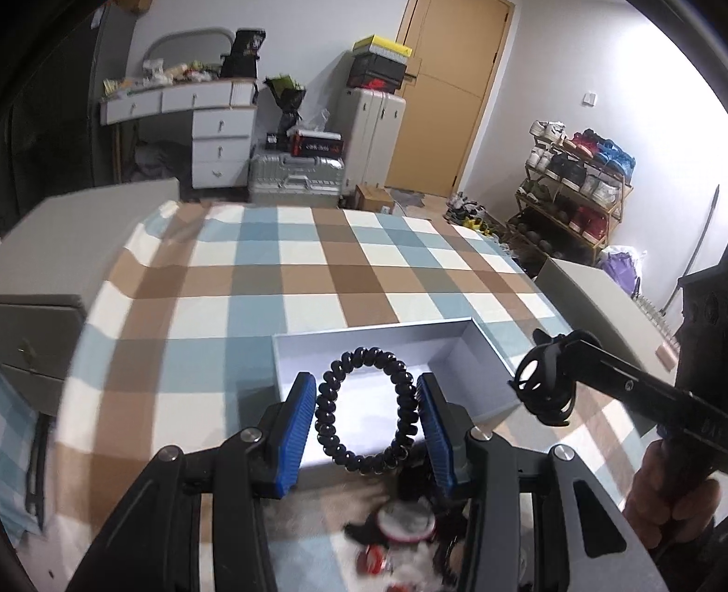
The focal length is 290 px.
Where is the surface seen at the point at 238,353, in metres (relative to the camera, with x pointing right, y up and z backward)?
(-0.115, -0.051, -0.241)

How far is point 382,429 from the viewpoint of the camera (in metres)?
0.21

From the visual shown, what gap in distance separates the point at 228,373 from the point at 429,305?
0.830ft

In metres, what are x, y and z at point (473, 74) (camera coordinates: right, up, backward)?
(0.870, 1.794, -1.658)

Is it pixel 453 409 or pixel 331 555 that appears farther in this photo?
pixel 331 555

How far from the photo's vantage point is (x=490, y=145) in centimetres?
199.7

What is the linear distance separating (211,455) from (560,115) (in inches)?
88.50

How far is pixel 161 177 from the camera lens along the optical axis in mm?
1291

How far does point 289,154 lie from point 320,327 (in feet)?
4.03

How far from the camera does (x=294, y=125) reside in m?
1.50

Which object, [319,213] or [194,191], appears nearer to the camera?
[319,213]

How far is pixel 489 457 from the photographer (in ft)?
0.21

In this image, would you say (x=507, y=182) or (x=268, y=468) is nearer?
(x=268, y=468)

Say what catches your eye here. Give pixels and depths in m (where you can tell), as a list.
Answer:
- open white box [476, 339]: 0.247 m
- shoe rack [579, 197]: 1.175 m
- black spiral hair tie [367, 411]
- clip [542, 386]

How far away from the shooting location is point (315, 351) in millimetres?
212

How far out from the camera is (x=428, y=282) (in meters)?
0.41

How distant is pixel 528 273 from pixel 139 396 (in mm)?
1673

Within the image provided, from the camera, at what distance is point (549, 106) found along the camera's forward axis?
4.471ft
